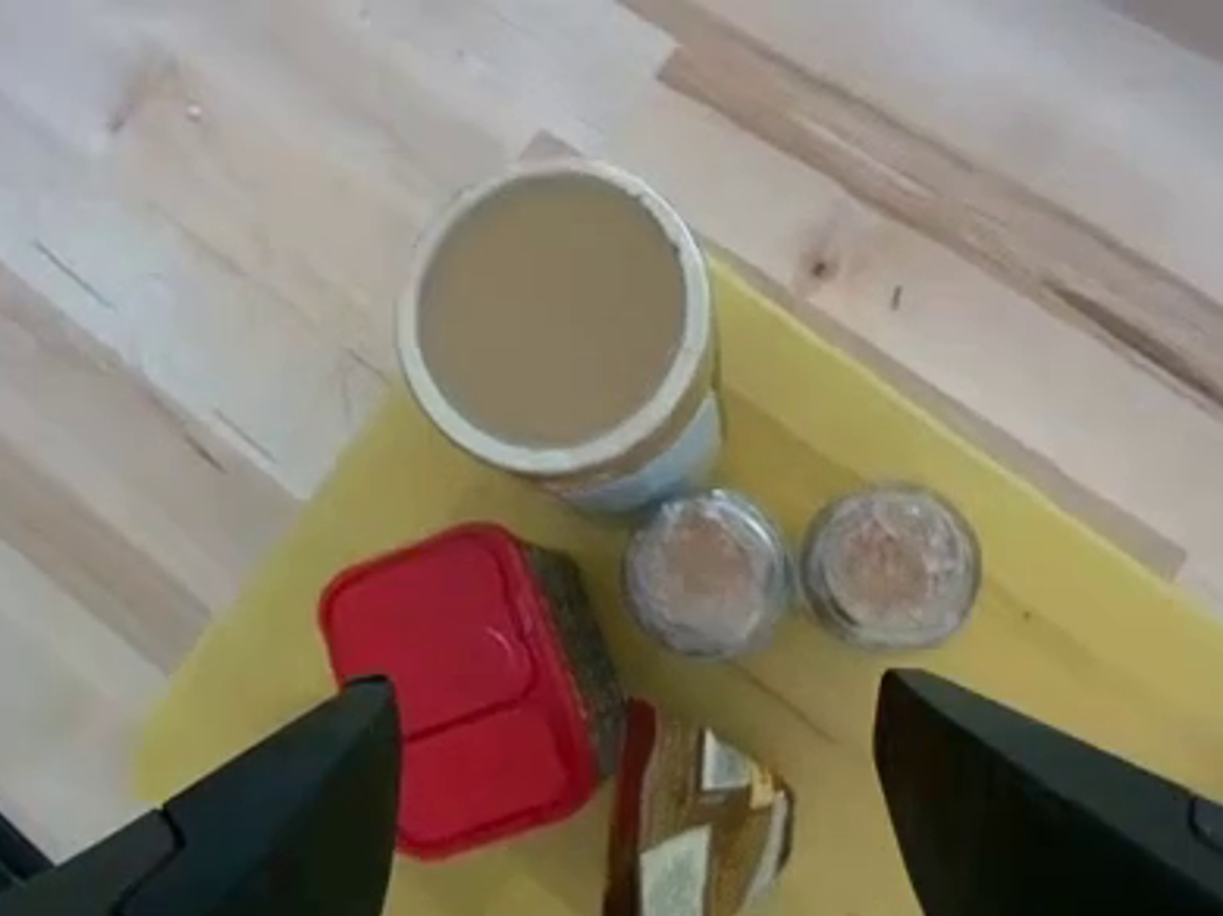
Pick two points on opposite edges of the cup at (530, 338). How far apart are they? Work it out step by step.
Physical size ~ 5.8 cm
Edge pixels: (396, 347), (712, 328)
Size in the image = sqrt((712 - 396)**2 + (347 - 328)**2) = 317 px
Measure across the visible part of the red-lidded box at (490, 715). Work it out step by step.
Physical size ~ 6.4 cm
Edge pixels: (425, 540), (532, 825)
Size in the image = sqrt((532 - 425)**2 + (825 - 540)**2) = 304 px
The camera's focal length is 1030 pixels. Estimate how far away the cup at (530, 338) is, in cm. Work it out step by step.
Depth = focal length * physical size / size in the image = 1030 * 5.8 / 317 = 18.8 cm
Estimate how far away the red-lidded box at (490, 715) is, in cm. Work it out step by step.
Depth = focal length * physical size / size in the image = 1030 * 6.4 / 304 = 21.7 cm
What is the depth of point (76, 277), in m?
0.334
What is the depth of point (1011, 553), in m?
0.272
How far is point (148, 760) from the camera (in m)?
0.246
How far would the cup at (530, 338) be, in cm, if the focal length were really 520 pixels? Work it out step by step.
Depth = focal length * physical size / size in the image = 520 * 5.8 / 317 = 9.5 cm
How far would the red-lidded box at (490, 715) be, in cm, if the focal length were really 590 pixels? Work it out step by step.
Depth = focal length * physical size / size in the image = 590 * 6.4 / 304 = 12.4 cm
